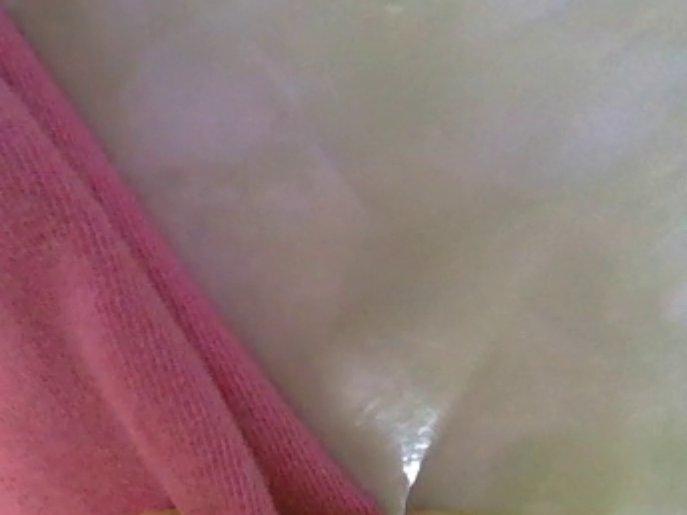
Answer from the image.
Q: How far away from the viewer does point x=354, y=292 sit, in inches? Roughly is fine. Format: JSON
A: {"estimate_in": 3}
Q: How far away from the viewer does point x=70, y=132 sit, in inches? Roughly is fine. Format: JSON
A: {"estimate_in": 3}
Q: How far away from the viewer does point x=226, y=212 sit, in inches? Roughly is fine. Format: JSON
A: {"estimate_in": 3}
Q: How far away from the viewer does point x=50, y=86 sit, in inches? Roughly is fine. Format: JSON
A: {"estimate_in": 3}
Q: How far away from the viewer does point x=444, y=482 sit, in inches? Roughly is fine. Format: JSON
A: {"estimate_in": 3}
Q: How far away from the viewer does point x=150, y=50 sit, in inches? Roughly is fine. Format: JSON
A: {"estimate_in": 3}
